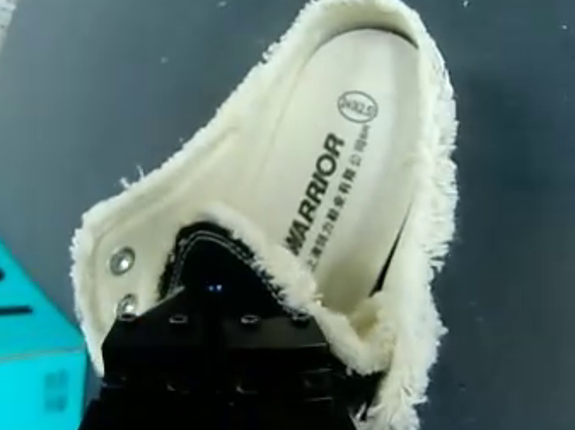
Would you say the spot at 70,108 is behind the spot at 246,174, depth-wise, from the camera's view?
yes
what depth is the insole at pixel 338,162 at
Answer in cm. Leave out the unit.
12.2
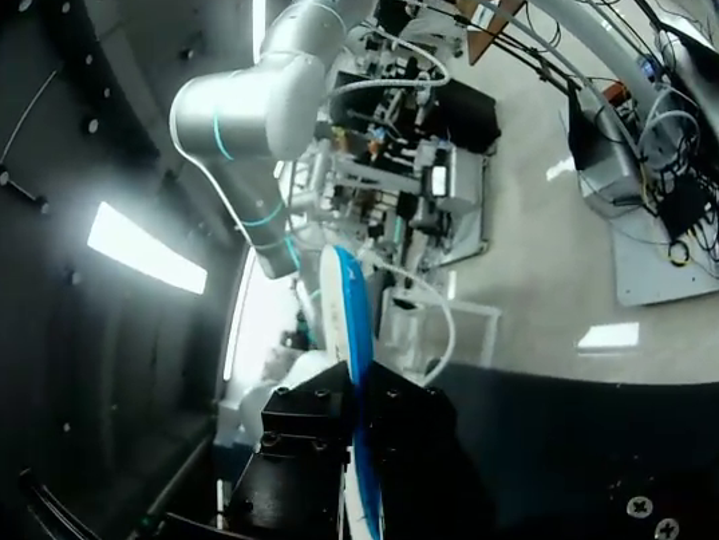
Would you say the spot at 268,334 is behind the spot at 186,371, depth-wise, from the camera's view?
yes
what depth is the spot at 151,428 at
Answer in cm. Leave out the unit.
265.4
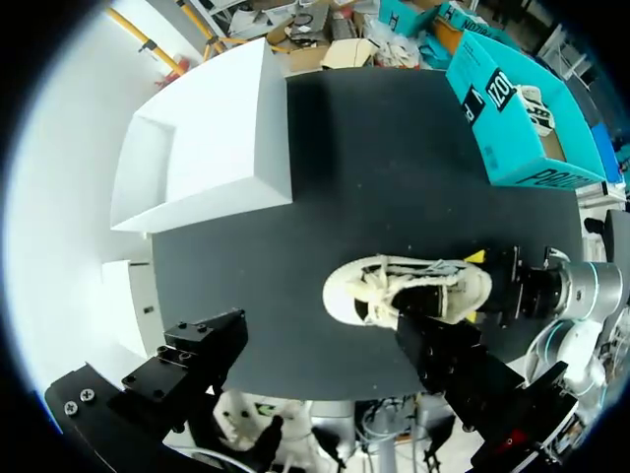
what depth is the spot at 429,124 at
Answer in cm. Leave out the unit.
30.8
